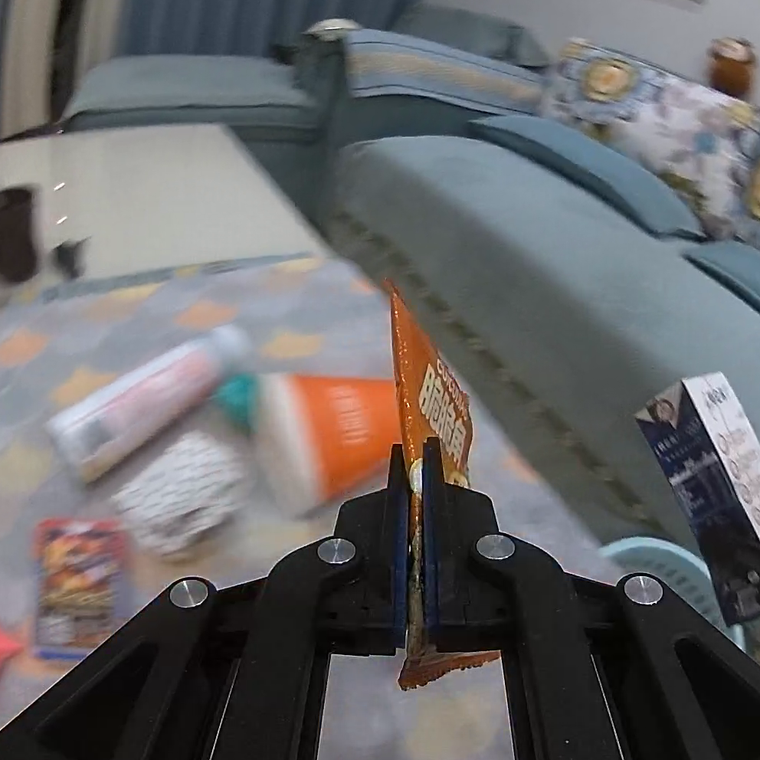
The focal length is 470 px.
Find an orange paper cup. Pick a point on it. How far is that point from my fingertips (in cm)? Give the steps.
Where the fingertips would meet: pixel (416, 463), depth ≈ 13.1 cm
Orange paper cup: pixel (325, 433), depth ≈ 29.4 cm
Forward = object depth − fingertip depth = 29.4 − 13.1 = 16.3 cm
Right of the fingertips ≈ -5.8 cm
Down from the fingertips ≈ 2.4 cm
Total distance = √(forward² + right² + down²) = √(16.3² + (-5.8)² + 2.4²) = 17.5 cm
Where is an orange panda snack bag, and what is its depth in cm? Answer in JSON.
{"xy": [432, 401], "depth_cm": 13.1}
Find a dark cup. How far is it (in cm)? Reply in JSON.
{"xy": [19, 211], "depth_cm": 34.6}
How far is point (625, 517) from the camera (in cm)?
64.3
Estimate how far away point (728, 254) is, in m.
0.803
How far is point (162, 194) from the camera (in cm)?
61.0
